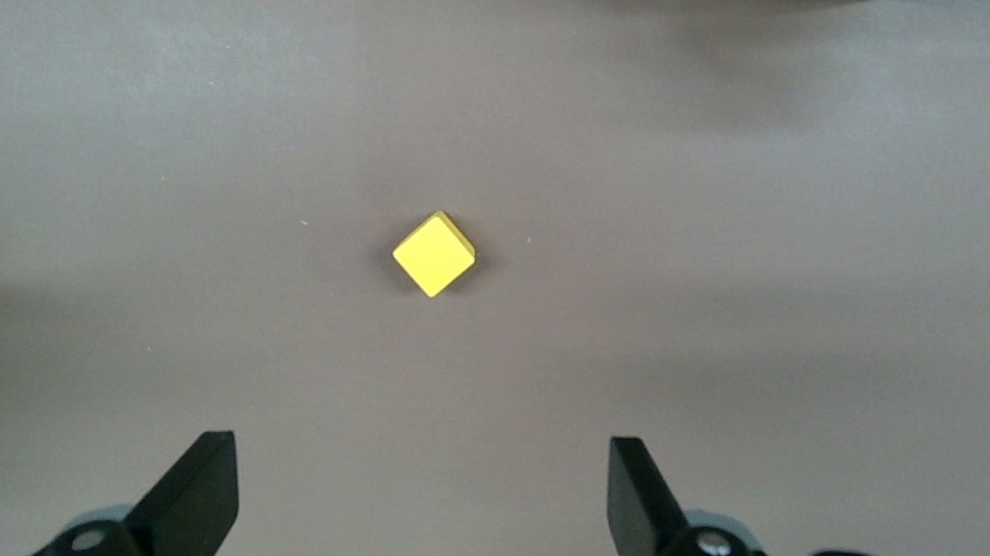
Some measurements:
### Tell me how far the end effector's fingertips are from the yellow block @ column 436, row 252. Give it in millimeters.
350 mm.

